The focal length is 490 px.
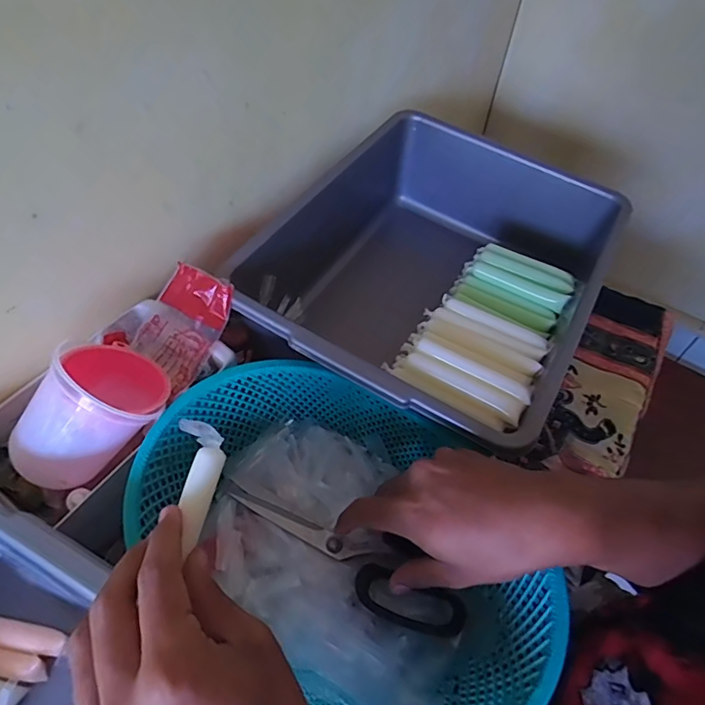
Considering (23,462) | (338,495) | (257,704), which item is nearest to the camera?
(257,704)

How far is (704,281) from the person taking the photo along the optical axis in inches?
37.60

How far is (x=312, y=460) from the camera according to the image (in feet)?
1.41

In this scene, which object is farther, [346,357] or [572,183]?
[572,183]

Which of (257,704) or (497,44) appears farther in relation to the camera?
(497,44)

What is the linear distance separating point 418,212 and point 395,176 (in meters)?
0.06

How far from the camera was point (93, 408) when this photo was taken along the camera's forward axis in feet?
1.10

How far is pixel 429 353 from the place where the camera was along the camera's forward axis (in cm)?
42.2

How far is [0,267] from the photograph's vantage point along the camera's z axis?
0.34 m

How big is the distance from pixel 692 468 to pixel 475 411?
66.1 centimetres

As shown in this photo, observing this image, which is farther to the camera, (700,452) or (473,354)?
(700,452)

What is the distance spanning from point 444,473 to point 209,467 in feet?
0.49

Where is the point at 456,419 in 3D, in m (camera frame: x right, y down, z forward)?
(0.078, 0.051, 0.374)

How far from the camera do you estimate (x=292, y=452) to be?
42.9 centimetres

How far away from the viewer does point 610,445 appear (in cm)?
50.2

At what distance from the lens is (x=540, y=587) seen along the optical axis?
33.9 cm

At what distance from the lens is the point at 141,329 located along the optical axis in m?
0.44

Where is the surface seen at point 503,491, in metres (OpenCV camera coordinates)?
(0.095, 0.087, 0.310)

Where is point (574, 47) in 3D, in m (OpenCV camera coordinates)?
(0.330, -0.453, 0.734)

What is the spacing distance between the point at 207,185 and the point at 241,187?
0.158ft

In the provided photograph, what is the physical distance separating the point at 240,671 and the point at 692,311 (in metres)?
1.12

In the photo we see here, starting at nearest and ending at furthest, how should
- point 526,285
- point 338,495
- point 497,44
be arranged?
point 338,495, point 526,285, point 497,44

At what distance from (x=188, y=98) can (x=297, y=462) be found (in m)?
0.31
